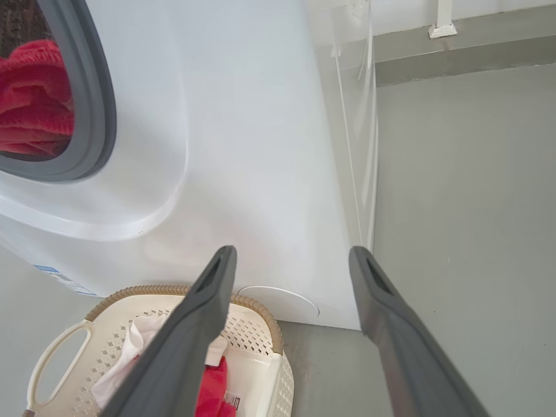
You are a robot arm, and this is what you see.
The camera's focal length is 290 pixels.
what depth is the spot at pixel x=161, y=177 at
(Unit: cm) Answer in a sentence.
The range from the camera to the spot at pixel x=161, y=177 is 25.6 cm.
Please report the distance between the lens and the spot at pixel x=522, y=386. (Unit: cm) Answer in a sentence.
The spot at pixel x=522, y=386 appears at a camera distance of 29.7 cm.
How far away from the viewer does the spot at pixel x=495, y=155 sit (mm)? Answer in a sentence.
In this image, the depth of the spot at pixel x=495, y=155 is roughly 532 mm.
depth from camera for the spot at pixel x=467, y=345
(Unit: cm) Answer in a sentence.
Looking through the camera, the spot at pixel x=467, y=345 is about 34.1 cm away.
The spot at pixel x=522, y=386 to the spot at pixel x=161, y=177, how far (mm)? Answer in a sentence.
In the real scene, the spot at pixel x=522, y=386 and the spot at pixel x=161, y=177 are separated by 438 mm, point to point.
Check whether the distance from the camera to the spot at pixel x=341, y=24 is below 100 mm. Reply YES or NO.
NO
